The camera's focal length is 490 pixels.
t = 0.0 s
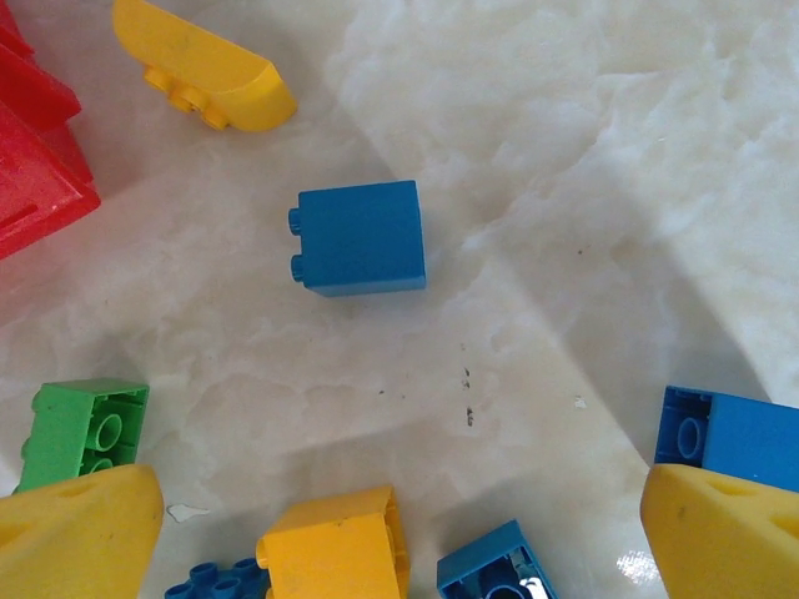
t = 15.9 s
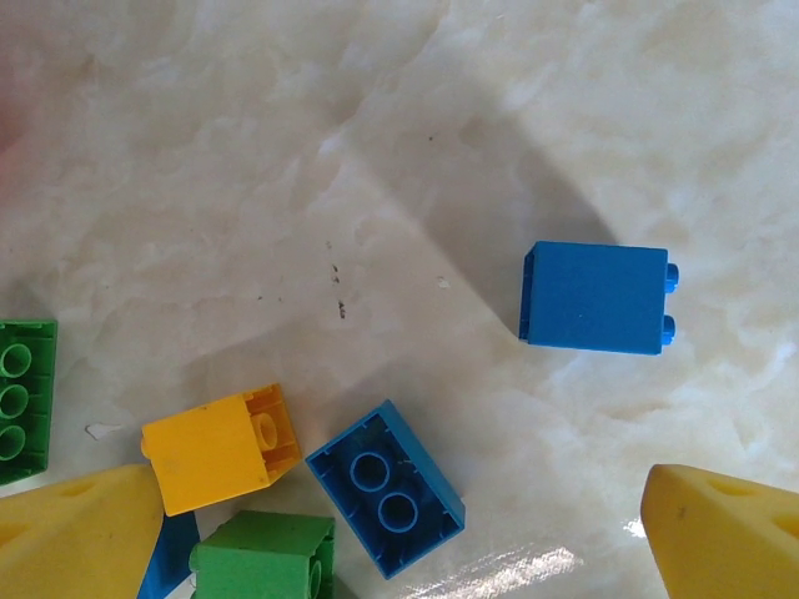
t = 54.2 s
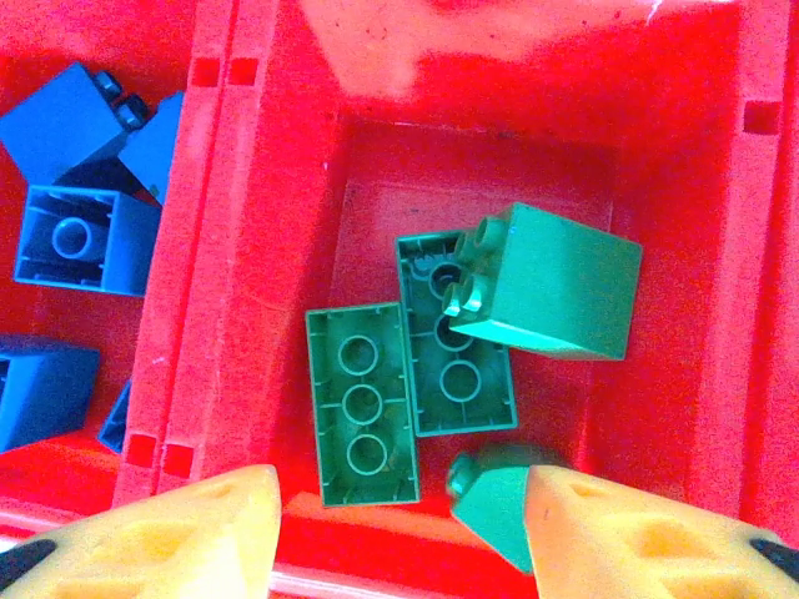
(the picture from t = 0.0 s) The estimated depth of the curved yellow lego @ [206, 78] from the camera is 17 centimetres.
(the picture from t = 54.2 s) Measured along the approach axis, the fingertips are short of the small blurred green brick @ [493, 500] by 3 centimetres.
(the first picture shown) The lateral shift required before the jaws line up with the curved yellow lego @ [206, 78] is 7 centimetres left.
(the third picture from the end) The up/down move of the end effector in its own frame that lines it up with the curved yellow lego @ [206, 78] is 7 centimetres up.
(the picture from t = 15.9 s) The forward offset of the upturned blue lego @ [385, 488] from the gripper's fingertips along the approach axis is 5 centimetres.
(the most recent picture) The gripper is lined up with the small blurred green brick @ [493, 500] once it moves 3 centimetres right and 4 centimetres down.
